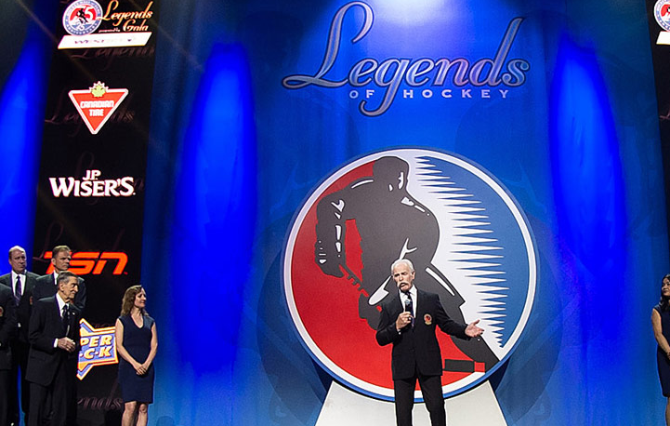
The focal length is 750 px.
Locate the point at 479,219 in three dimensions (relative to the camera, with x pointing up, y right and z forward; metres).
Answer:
(-0.07, 1.40, 7.17)

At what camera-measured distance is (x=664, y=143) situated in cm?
728

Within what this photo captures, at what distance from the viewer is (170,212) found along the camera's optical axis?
752 centimetres

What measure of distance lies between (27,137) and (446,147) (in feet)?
14.1

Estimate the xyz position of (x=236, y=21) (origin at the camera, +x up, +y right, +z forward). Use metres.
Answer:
(1.95, -1.00, 7.81)

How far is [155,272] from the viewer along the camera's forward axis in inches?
293

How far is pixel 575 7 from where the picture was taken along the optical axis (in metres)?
7.55

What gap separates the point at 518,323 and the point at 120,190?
162 inches

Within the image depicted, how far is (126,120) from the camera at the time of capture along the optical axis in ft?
25.6

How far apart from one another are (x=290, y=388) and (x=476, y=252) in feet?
7.17

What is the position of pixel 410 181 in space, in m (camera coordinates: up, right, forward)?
(0.30, 0.74, 7.26)

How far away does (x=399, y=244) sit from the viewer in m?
7.15

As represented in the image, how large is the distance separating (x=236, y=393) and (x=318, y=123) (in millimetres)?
2733

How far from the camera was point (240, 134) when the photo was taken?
757 cm

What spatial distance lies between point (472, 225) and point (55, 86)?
4562 mm

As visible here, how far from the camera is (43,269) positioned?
771 centimetres

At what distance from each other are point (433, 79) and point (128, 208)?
3284 millimetres

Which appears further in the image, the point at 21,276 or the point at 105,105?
the point at 105,105

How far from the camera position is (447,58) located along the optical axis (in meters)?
7.52
